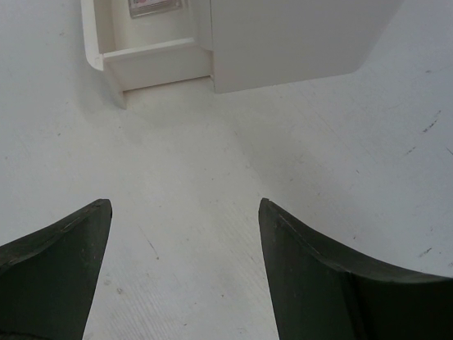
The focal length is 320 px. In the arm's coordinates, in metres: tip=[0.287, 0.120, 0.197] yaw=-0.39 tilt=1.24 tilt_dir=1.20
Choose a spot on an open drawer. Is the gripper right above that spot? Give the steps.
Open drawer: pixel (156, 61)
Where the gripper would land: (201, 251)
Offset right in the picture ≈ -0.044 m
Offset up in the picture ≈ 0.182 m
Picture right, in the arm's axes = (cos(yaw), sin(yaw)) = (cos(-0.39), sin(-0.39)) = (0.925, -0.380)
Picture up, in the arm's axes = (-sin(yaw), cos(yaw)) = (0.380, 0.925)
Move = offset right × picture right + offset up × picture up = -0.044 × (0.925, -0.380) + 0.182 × (0.380, 0.925) = (0.028, 0.185) m
Goal = tip + move = (0.287, 0.120) + (0.028, 0.185) = (0.315, 0.305) m
Distance to move = √(0.028² + 0.185²) = 0.187 m
Lined up (within 0.02 m)? 0.187 ≥ 0.02, so no
